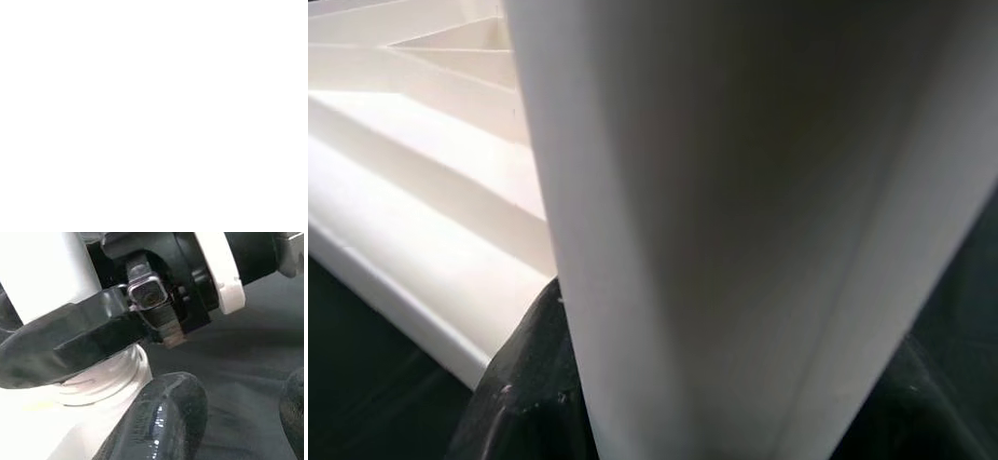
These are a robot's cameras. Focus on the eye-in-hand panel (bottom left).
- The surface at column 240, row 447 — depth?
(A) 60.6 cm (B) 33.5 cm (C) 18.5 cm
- (C)
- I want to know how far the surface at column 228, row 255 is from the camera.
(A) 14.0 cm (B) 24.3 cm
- (A)
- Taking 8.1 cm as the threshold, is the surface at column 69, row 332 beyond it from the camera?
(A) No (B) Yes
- (B)
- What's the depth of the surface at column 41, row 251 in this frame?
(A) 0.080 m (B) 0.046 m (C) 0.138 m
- (C)
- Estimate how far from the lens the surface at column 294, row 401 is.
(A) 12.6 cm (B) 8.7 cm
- (B)
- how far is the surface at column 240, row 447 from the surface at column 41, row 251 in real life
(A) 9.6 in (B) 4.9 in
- (B)
